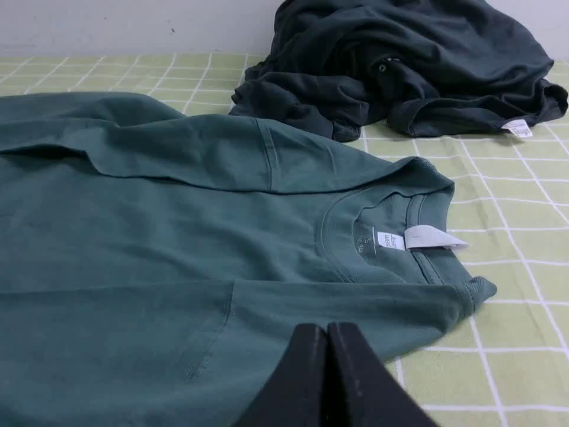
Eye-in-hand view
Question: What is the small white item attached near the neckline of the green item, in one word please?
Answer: Tag

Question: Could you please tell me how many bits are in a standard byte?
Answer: Eight bits

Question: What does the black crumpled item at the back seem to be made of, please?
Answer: Fabric

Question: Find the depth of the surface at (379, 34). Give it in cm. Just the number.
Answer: 52.4

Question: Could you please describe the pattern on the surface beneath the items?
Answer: It has a grid of pale lines that divides it into squares.

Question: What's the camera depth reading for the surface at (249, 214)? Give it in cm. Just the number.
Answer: 42.8

